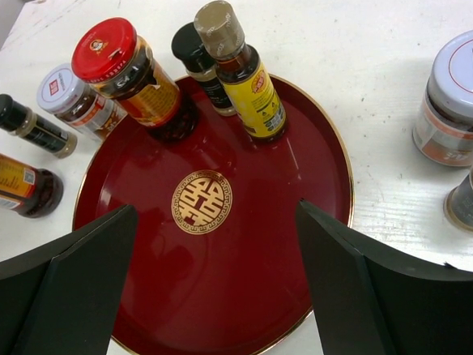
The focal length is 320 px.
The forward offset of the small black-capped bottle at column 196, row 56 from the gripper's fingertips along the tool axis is 172 millimetres.
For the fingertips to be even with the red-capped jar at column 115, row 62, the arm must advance 153 millimetres.
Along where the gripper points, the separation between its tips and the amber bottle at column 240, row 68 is 130 millimetres.
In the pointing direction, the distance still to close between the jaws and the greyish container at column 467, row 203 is 35 millimetres.
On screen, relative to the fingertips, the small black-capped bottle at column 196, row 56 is higher.
